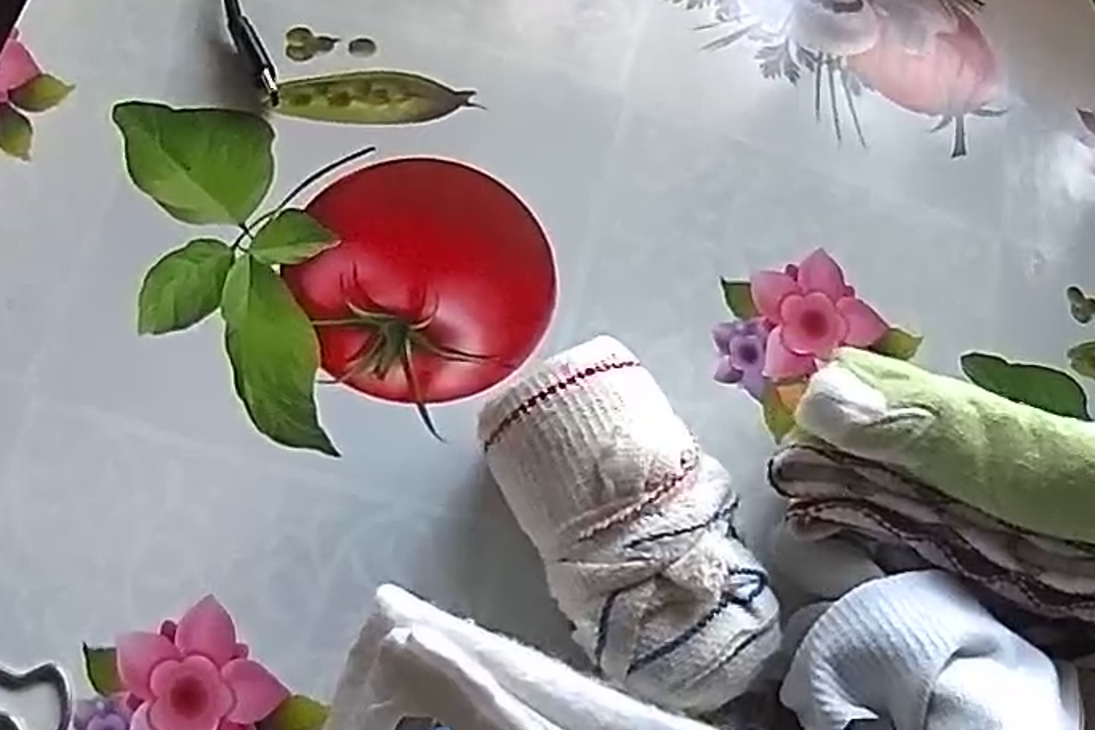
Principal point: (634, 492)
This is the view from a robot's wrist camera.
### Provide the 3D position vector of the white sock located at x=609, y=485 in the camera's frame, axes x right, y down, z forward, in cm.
(-0.5, -0.2, 19.5)

